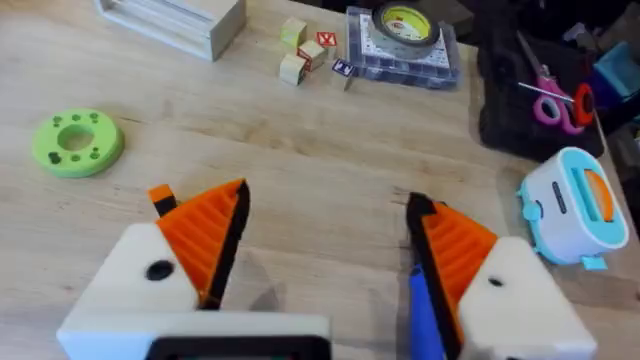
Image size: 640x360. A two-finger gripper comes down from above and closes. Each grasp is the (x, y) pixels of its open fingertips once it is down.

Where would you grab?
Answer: [[79, 148], [107, 109]]

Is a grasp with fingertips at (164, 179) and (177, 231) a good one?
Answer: Yes

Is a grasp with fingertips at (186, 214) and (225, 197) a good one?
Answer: No

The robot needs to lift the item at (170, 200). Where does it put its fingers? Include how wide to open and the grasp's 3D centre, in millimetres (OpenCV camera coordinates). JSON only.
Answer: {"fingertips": [[144, 213], [187, 199]], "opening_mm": 41, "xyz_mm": [-158, 32, 365]}

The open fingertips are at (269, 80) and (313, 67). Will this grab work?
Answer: No

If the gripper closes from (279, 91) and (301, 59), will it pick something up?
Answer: No

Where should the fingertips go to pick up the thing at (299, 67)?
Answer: [[276, 66], [308, 81]]

